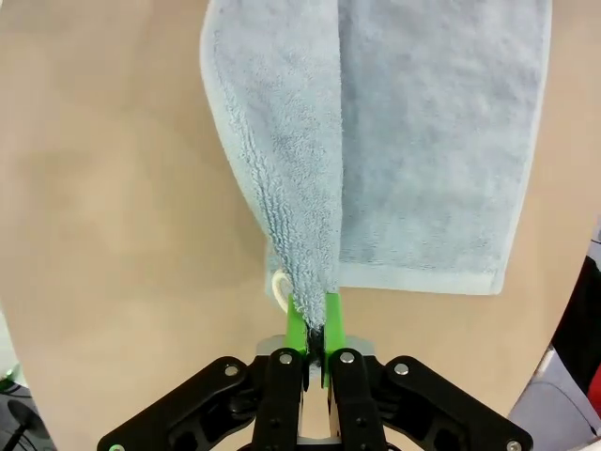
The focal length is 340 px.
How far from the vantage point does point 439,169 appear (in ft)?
0.754

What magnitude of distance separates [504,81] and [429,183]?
104 millimetres

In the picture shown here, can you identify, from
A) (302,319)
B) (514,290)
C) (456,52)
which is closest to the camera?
(302,319)

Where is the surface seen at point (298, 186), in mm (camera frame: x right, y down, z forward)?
(-1, -18, 133)

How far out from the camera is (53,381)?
0.925 ft

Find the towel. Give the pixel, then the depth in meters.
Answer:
[423,142], 0.224 meters

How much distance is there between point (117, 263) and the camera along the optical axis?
0.243 metres

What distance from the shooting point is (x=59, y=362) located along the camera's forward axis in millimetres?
273

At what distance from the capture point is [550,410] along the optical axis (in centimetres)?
162.0

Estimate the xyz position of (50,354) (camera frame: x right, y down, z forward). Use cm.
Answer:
(-26.3, 12.7, 27.1)

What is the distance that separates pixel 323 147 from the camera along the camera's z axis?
5.29 inches

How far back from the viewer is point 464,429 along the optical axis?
2.90 inches

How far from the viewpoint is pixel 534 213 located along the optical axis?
0.803ft

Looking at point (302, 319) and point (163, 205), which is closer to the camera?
point (302, 319)

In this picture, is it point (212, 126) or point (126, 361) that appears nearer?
point (212, 126)

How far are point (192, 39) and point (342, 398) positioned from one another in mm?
224

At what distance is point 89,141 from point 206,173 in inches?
3.80

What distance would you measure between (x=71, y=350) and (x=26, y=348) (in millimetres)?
72
